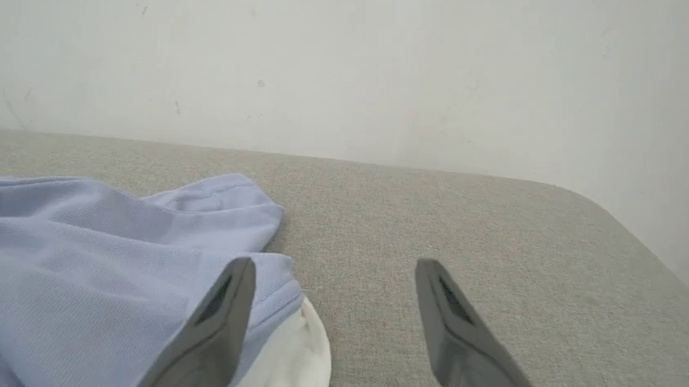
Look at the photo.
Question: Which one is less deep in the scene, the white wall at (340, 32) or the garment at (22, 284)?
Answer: the garment

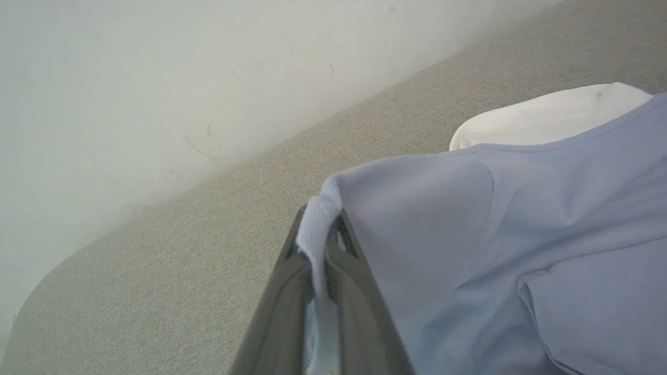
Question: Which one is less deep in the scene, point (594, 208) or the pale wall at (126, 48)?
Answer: point (594, 208)

